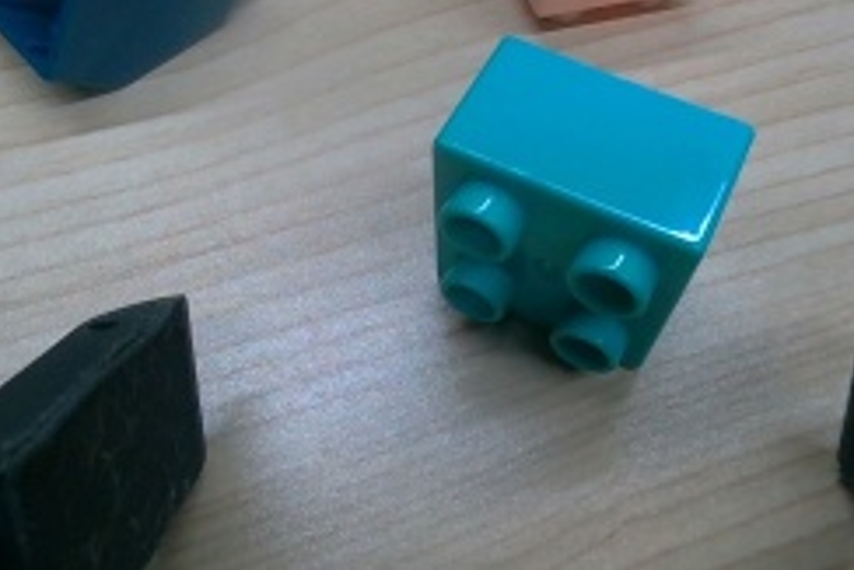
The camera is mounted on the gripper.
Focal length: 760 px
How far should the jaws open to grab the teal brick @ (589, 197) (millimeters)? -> 31 millimeters
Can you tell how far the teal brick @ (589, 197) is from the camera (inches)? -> 3.2 inches
